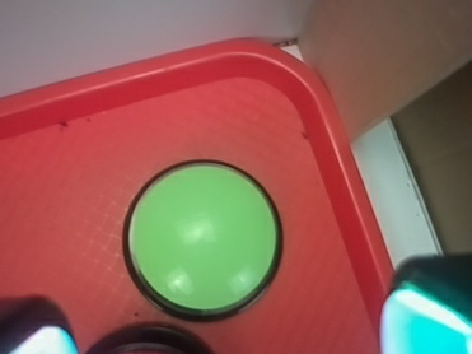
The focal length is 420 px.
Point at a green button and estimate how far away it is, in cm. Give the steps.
Location: (202, 236)
Edges: (157, 178), (250, 303)
Size in pixels = √((250 − 157)² + (303 − 178)²) = 156 px
True size ≈ 7.8 cm
Depth = focal length × true size / size in pixels = 420 × 7.8 / 156 = 21.0 cm
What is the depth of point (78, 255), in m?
0.236
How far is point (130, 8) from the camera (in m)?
0.205
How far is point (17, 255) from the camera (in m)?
0.233
